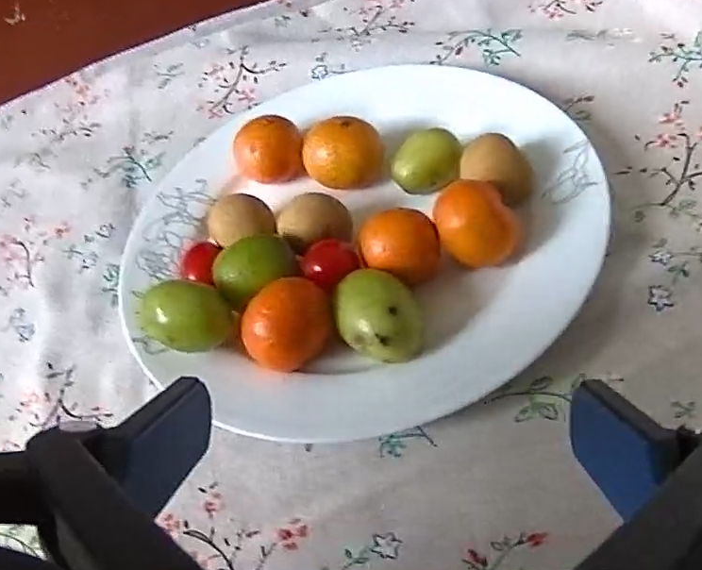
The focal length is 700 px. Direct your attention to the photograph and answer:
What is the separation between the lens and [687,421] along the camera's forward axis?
0.205 m

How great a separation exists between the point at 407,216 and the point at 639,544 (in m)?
0.197

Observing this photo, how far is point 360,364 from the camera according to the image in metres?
0.245

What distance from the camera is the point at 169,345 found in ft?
0.826

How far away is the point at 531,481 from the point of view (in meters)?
0.208

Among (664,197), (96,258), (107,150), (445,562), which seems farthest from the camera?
(107,150)

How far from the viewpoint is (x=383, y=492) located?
22.0 cm

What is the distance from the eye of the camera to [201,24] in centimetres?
42.8

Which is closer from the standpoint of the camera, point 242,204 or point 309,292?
point 309,292

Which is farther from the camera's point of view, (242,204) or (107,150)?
(107,150)

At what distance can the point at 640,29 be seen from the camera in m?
0.337

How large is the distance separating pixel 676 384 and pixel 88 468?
0.631 feet

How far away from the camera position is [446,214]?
24.9cm

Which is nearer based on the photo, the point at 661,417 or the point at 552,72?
the point at 661,417

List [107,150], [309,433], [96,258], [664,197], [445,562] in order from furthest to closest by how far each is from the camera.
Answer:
[107,150], [96,258], [664,197], [309,433], [445,562]

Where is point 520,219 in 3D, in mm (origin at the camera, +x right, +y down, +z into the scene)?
(66, -25, 270)

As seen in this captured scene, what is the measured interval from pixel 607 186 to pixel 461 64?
0.380 ft

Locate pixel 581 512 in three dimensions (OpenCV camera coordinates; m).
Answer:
(0.068, 0.070, 0.197)

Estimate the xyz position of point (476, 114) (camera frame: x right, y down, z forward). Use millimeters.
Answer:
(58, -78, 314)

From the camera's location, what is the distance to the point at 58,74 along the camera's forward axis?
436 mm

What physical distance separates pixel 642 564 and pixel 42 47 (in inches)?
18.30

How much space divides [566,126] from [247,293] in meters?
0.150

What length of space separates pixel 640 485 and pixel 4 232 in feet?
1.196
